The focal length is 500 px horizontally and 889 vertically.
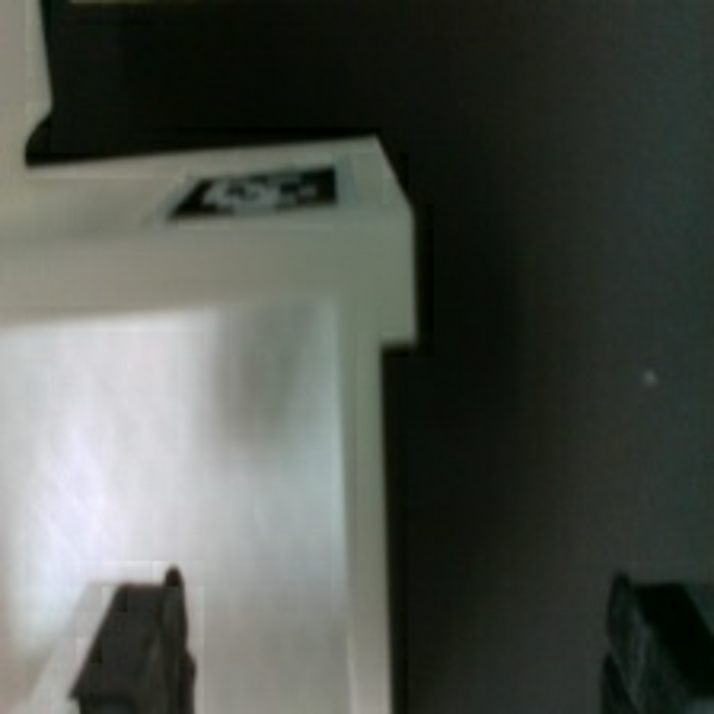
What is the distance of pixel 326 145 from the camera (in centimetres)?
8.8

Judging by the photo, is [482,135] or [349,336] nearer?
[349,336]

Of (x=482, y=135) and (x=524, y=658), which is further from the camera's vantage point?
(x=524, y=658)

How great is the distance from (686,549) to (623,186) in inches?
1.94

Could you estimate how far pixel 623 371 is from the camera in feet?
0.333

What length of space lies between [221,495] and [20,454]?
0.123 ft

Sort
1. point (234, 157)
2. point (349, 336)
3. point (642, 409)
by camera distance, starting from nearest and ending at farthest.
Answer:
1. point (349, 336)
2. point (234, 157)
3. point (642, 409)

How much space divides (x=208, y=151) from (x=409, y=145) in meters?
0.036

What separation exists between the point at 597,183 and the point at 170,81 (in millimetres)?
78

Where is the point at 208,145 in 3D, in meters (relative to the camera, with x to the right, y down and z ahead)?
(-0.027, -0.021, 0.089)

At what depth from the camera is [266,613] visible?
0.336 feet

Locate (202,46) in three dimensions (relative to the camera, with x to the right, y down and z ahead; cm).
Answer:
(-2.7, -2.9, 8.6)

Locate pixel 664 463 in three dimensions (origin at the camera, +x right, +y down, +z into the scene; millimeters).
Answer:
(63, 13, 106)

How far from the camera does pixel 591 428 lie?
0.339 feet

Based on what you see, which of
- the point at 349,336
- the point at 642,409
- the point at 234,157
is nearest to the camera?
the point at 349,336

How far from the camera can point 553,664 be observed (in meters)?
0.113

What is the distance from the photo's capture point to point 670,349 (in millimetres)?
101

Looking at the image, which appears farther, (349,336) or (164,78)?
(164,78)

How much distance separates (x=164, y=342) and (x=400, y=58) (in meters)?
0.051

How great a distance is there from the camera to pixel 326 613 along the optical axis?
103 mm

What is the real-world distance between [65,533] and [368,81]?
0.076 m

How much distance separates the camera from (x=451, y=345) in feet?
0.323

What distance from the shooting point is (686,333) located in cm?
10.1
